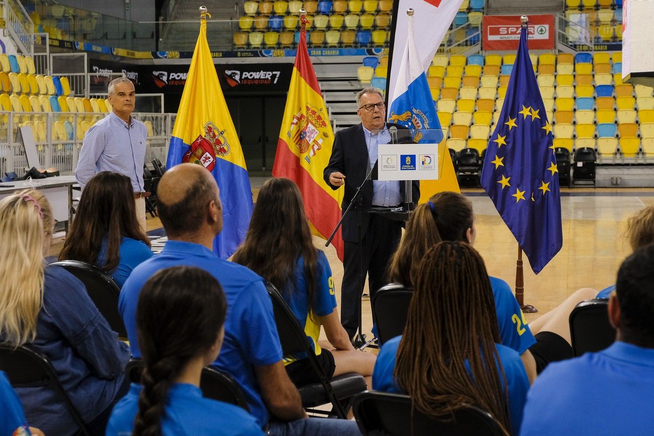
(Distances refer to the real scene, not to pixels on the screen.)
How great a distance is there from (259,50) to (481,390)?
57.6ft

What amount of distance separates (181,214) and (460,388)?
897mm

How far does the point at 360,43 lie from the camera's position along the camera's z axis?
63.8 ft

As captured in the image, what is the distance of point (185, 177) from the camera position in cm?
207

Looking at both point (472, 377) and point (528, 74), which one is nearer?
point (472, 377)

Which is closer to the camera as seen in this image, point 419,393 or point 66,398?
point 419,393

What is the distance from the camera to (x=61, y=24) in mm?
17188

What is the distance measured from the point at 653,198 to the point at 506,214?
910 centimetres

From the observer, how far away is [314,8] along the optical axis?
20.8 metres

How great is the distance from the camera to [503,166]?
5.42 metres

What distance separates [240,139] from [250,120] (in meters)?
0.66

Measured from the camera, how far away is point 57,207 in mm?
8484

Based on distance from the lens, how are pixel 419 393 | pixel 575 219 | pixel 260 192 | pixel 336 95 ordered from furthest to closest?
pixel 336 95, pixel 575 219, pixel 260 192, pixel 419 393

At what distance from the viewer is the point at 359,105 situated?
4750 mm

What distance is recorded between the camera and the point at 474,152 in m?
15.2

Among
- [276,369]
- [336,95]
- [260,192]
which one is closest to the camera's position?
[276,369]

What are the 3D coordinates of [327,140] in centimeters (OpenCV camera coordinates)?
(1, -63, 608)

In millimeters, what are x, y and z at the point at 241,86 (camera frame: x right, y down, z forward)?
(-2107, -3245, 18469)

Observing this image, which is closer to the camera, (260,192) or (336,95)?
(260,192)

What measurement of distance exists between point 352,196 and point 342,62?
14.9 metres

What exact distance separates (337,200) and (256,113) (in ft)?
50.1

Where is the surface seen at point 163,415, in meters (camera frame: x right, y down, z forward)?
(-0.29, 0.36, 1.34)

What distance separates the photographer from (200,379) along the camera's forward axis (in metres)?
1.96
